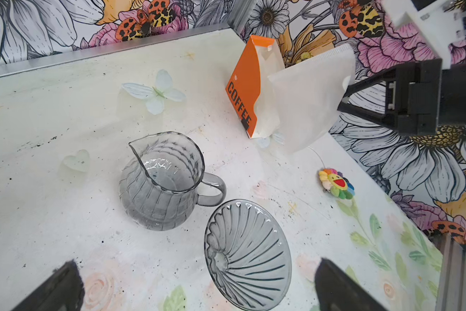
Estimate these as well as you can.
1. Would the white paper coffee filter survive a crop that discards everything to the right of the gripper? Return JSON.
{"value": "no"}
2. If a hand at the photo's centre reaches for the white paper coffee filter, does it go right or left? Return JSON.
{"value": "right"}
